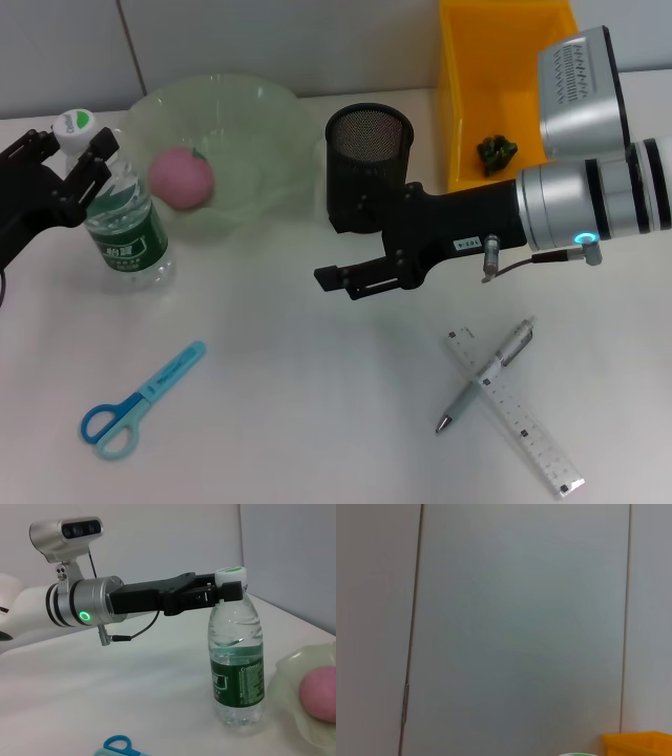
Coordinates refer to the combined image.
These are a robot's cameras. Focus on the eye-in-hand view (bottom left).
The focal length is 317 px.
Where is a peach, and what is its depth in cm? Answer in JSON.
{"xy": [319, 693], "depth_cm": 35.5}
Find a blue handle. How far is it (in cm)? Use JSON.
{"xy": [118, 746], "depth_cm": 38.7}
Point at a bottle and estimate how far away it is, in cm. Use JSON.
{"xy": [236, 661], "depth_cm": 33.0}
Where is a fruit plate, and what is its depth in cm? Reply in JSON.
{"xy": [294, 678], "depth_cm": 39.9}
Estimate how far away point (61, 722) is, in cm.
44.6
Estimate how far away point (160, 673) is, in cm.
52.0
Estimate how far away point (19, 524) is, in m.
0.620
